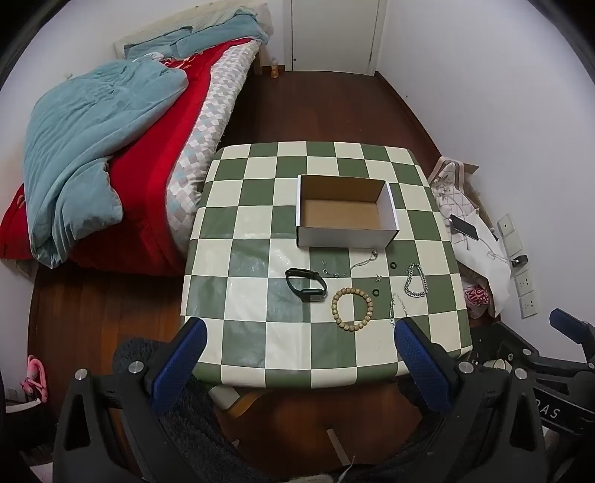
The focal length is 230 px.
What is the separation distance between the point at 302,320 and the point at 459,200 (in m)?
0.915

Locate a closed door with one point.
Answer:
(334, 33)

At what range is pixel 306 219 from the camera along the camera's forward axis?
459mm

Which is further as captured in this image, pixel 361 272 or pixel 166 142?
pixel 166 142

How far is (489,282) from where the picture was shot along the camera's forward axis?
581mm

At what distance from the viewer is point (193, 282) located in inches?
15.68

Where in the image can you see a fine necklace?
[375,254]

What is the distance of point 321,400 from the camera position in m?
0.666

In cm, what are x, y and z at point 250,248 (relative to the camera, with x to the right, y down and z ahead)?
(-9.3, -0.6, 43.1)

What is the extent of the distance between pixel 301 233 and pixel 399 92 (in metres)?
1.895

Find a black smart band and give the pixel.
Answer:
(305, 285)

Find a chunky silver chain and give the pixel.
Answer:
[416, 280]

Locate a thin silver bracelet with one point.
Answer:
(394, 309)

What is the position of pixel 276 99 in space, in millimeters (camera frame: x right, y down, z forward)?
(-182, -1195, 1486)

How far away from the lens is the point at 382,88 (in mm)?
1677

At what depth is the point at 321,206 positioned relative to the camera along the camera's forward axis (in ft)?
1.556

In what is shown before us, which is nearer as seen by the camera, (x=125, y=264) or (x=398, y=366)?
(x=398, y=366)

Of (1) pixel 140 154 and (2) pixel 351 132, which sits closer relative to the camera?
(1) pixel 140 154

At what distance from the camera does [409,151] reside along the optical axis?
0.577 metres

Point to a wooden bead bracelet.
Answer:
[351,307]

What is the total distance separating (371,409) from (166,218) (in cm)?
88.0

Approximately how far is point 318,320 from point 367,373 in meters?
0.129

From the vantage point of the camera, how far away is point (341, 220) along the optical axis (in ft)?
1.510
